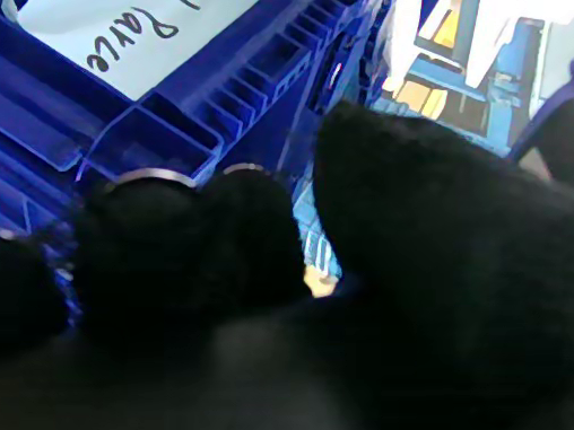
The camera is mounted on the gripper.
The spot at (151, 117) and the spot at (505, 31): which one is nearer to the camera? the spot at (151, 117)
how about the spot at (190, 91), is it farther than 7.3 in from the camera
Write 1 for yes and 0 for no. 1
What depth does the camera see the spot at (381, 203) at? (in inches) 3.5 in
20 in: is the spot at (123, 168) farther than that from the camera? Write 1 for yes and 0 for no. 0
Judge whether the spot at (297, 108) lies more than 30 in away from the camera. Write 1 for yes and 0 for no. 0
